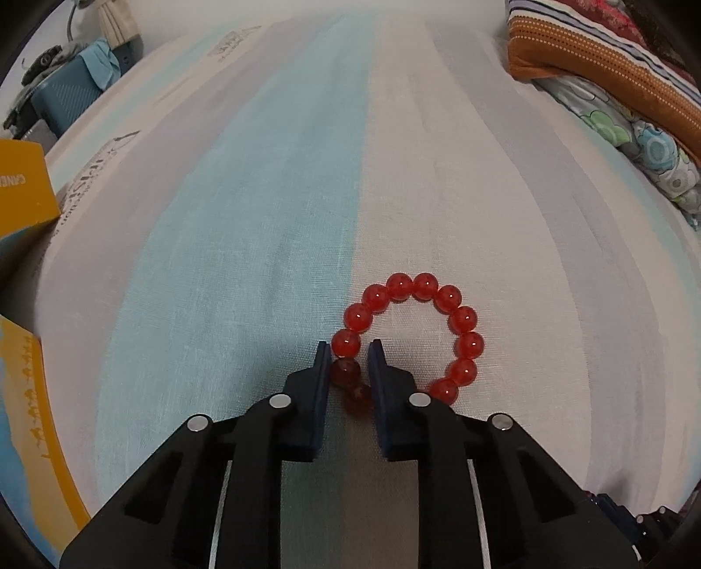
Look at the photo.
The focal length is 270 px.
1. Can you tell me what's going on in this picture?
A black two-jawed gripper is positioned at a red beaded bracelet lying on a striped sheet, with folded fabrics and yellow-orange packaging around the edges.
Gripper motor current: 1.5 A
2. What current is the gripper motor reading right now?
1.5 A
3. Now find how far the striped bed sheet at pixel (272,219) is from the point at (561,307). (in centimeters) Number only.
19.2
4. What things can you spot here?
Red beaded bracelet, striped sheet, black gripper, folded fabrics, yellow-orange packaging, blue-grey case
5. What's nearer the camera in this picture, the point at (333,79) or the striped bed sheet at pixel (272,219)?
striped bed sheet at pixel (272,219)
